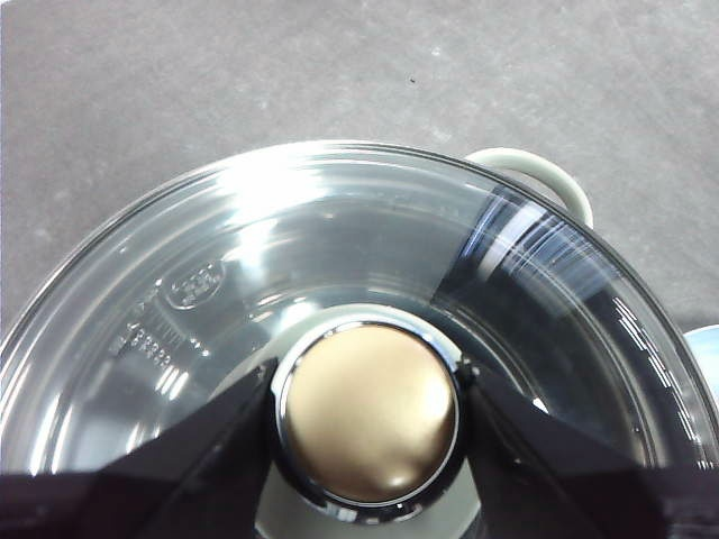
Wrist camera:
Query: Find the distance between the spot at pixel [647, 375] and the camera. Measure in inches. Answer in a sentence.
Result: The distance between the lens and the spot at pixel [647, 375] is 7.5 inches.
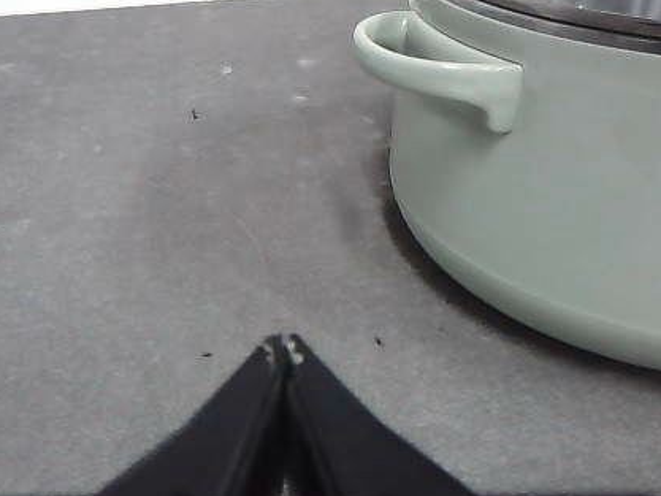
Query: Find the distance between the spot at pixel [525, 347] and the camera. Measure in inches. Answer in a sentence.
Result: The distance between the lens and the spot at pixel [525, 347] is 12.1 inches.
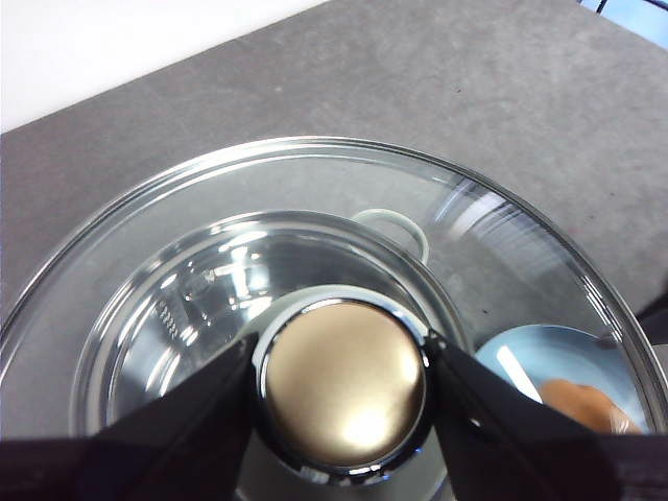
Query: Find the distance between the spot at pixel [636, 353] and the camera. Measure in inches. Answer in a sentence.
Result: The distance between the lens and the spot at pixel [636, 353] is 6.7 inches.
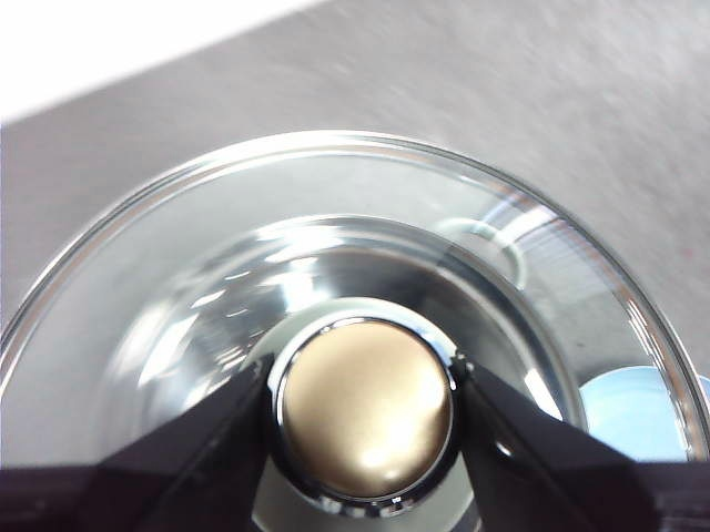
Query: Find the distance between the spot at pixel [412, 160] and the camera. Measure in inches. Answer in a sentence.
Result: The distance between the lens and the spot at pixel [412, 160] is 7.9 inches.
